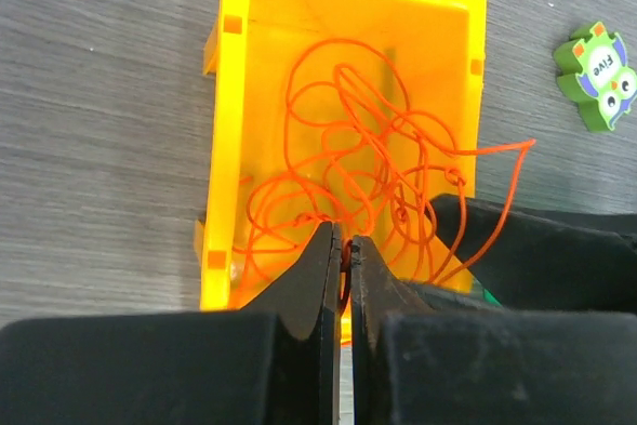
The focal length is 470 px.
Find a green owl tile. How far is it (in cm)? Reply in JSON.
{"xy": [600, 82], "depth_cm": 33.0}
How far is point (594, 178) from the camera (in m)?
0.357
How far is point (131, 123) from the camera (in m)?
0.232
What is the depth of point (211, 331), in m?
0.034
